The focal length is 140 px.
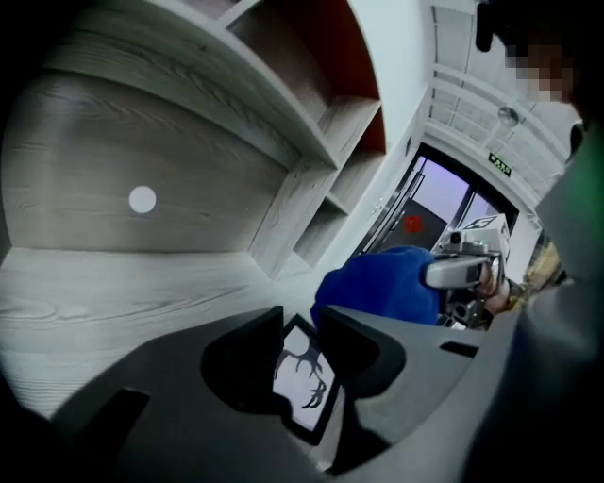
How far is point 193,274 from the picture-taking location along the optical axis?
9.90 inches

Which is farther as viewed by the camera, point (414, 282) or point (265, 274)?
point (265, 274)

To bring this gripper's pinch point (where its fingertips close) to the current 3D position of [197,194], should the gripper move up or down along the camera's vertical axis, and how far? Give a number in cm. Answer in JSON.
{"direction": "up", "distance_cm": 14.5}

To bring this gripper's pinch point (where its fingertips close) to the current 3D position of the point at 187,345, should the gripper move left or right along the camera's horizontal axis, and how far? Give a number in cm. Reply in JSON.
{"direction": "left", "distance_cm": 5.1}

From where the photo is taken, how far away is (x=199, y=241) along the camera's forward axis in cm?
29.9

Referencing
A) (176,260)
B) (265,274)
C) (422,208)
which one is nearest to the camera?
(176,260)

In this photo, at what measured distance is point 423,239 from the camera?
2.94 metres

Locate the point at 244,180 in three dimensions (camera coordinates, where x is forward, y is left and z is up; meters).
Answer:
(0.296, 0.127, 0.137)

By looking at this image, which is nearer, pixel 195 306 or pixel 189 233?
pixel 195 306

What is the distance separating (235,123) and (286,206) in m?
0.22

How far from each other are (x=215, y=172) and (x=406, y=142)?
173.2cm

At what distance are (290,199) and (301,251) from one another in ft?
1.03

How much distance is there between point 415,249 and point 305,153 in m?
0.31

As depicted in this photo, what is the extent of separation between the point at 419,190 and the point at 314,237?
3221mm

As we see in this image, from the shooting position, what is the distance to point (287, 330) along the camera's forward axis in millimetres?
263

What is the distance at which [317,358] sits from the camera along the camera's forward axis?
23.5 cm

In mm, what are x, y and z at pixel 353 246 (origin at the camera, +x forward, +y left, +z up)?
(1639, -624, -69)

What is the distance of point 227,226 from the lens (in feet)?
1.11

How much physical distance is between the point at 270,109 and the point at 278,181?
0.20m

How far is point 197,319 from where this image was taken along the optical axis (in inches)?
7.28

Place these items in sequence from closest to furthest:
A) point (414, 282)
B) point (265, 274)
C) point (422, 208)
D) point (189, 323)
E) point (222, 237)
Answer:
point (414, 282) < point (189, 323) < point (222, 237) < point (265, 274) < point (422, 208)

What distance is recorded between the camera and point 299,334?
27.0 centimetres

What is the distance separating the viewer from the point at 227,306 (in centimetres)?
24.2

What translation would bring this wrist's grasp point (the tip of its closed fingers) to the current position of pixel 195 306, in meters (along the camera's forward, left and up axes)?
(0.092, 0.191, -0.060)

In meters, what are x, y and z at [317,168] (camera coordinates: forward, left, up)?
(0.318, -0.039, 0.174)

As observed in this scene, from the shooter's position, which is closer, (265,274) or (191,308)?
(191,308)

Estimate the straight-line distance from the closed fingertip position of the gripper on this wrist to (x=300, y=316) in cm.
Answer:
24.2
